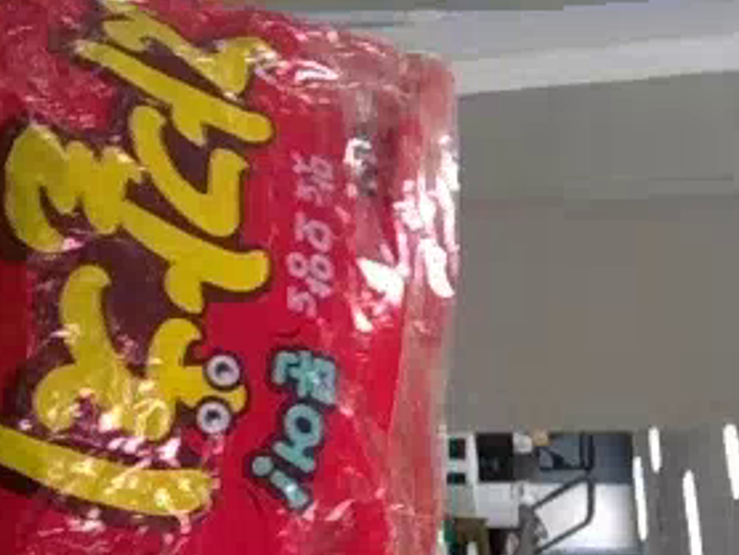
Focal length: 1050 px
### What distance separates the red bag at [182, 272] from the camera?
192 millimeters or so.

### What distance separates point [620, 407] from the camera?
2167 millimeters or so.

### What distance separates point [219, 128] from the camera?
211 millimeters or so.

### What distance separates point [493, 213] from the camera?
1840 millimeters or so.

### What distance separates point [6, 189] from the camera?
181 millimeters or so.

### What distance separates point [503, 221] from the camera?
1851 millimeters or so.

